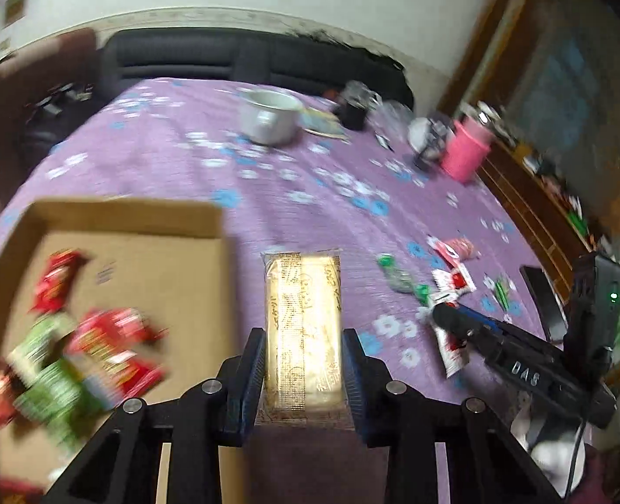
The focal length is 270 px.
**Which is further off, the spot at pixel (230, 160) or the spot at pixel (398, 474)? Tell me briefly.**
The spot at pixel (230, 160) lies farther out.

**Which is further off, the spot at pixel (124, 95) or the spot at pixel (186, 437)? Tell me briefly.**
The spot at pixel (124, 95) lies farther out.

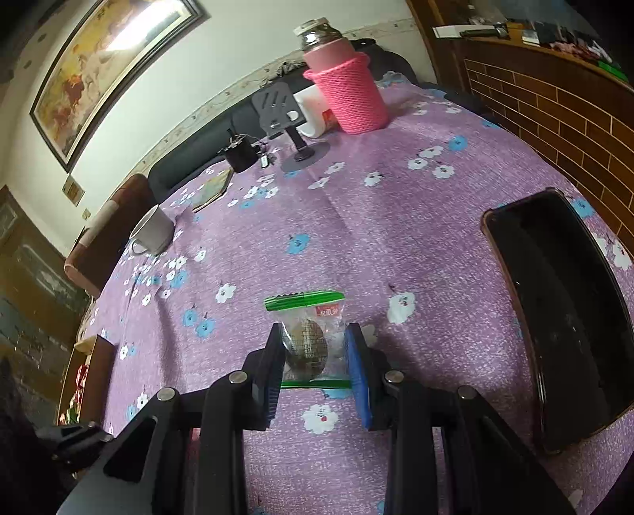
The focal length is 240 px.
**Which is further off, the spot at pixel (155, 181) or the spot at pixel (399, 275)? Tell me briefly.**
The spot at pixel (155, 181) lies farther out.

**Which is further off, the spot at pixel (232, 220) or the spot at pixel (192, 94)? Tell me briefly.**
The spot at pixel (192, 94) lies farther out.

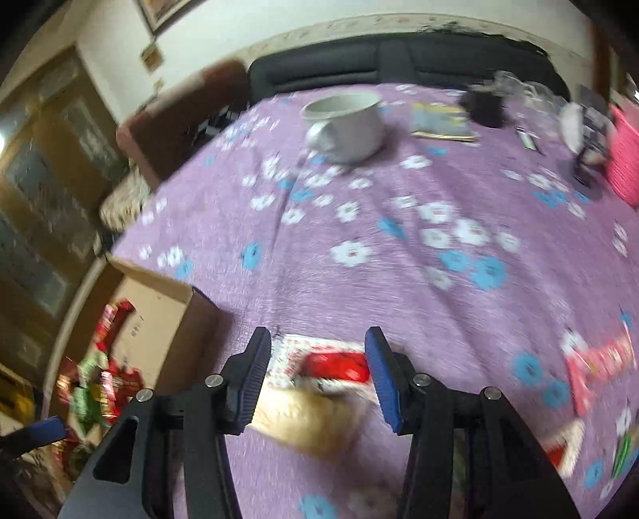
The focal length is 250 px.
**Which is further off, the spot at pixel (213, 105) or the spot at pixel (376, 293)? Tell me briefly.**
The spot at pixel (213, 105) lies farther out.

**Which is further off, the spot at pixel (368, 129) or the spot at pixel (197, 431)? Tell me briefly.**
The spot at pixel (368, 129) lies farther out.

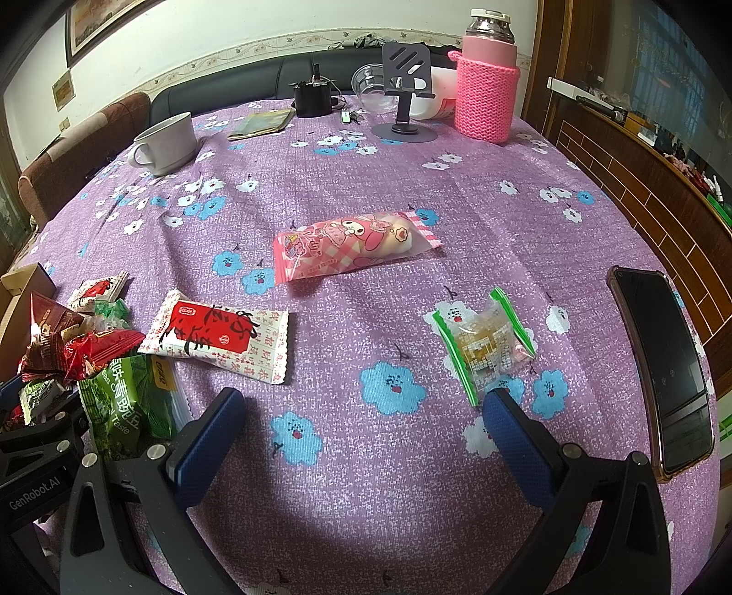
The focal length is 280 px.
**Which is further off, the spot at pixel (239, 429) or the spot at pixel (229, 179)? Tell me briefly.**
The spot at pixel (229, 179) lies farther out.

**Which is further off, the spot at pixel (440, 287) or the spot at pixel (207, 424)? Tell me briefly.**
The spot at pixel (440, 287) lies farther out.

